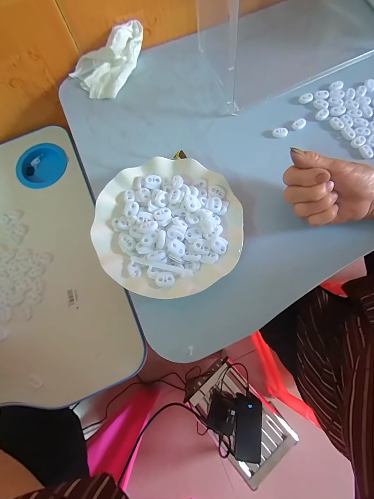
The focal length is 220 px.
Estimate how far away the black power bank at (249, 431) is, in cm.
65.8
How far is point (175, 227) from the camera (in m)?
0.266
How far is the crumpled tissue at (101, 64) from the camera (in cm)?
35.0
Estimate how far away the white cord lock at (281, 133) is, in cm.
33.5
